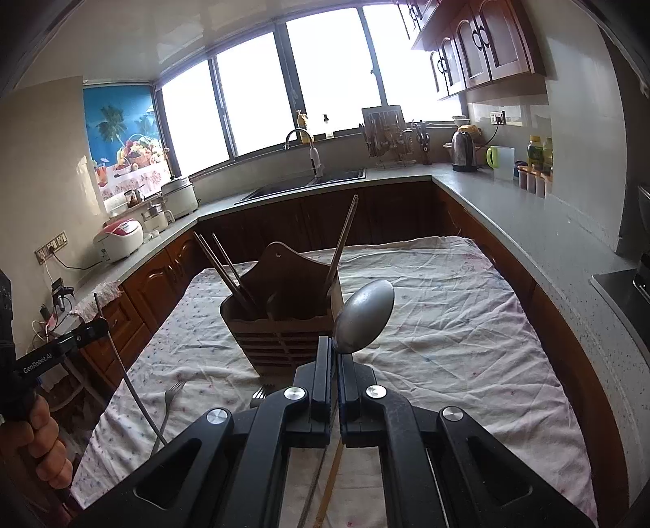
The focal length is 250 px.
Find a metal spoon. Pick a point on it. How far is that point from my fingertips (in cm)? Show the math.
Where the fingertips would meet: pixel (332, 347), depth ≈ 12.9 cm
Metal spoon: pixel (364, 316), depth ≈ 10.1 cm
Ahead = object depth − fingertip depth = 10.1 − 12.9 = -2.8 cm
Right of the fingertips ≈ 1.3 cm
Down from the fingertips ≈ -2.1 cm
Straight-line distance = √(ahead² + right² + down²) = √((-2.8)² + 1.3² + (-2.1)²) = 3.7 cm
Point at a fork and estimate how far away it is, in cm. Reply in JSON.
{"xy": [170, 393], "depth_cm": 33.0}
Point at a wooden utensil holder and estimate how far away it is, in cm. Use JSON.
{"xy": [285, 283], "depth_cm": 32.8}
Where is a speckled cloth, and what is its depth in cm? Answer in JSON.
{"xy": [459, 340], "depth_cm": 33.5}
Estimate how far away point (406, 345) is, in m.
0.356
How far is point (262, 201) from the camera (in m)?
1.315
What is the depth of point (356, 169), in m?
1.567
